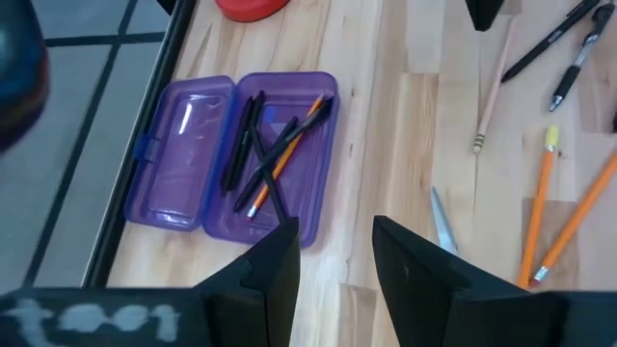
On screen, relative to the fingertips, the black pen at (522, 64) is higher.
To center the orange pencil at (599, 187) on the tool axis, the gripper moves 26.5 cm right and 5.5 cm down.
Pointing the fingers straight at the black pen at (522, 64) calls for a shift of 22.6 cm right and 5.6 cm up.
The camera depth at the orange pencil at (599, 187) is 29.5 cm.
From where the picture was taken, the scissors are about 32.1 cm away.
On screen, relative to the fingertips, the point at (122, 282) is lower.
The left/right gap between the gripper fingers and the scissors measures 12.8 cm right.
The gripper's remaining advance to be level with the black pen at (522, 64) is 27.3 cm.
